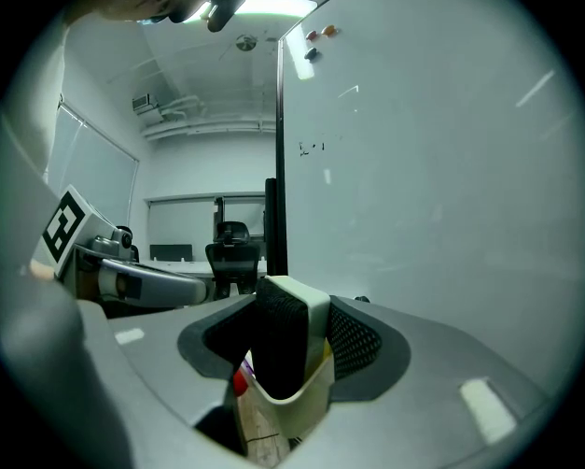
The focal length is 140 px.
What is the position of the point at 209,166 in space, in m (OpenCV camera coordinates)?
(-1.357, -1.097, 1.966)

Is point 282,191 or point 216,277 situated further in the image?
point 216,277

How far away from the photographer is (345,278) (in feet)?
0.44

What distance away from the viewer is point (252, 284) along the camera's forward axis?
133.9 centimetres

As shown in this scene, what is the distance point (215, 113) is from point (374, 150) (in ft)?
9.24

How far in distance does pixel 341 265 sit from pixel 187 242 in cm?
251.1

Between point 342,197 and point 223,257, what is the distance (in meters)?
1.34

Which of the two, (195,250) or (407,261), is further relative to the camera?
(195,250)

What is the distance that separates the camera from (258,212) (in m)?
2.29

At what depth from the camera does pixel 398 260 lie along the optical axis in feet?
0.32

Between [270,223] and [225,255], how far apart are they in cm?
120.8

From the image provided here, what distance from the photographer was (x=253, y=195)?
2174mm

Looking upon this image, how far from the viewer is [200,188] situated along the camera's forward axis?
6.442 feet

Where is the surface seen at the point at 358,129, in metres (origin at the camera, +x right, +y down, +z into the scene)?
(0.068, -0.107, 0.116)

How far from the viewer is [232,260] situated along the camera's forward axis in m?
1.27

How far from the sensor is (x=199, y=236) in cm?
199.8

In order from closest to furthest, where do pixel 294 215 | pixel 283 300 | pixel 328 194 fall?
pixel 283 300
pixel 328 194
pixel 294 215
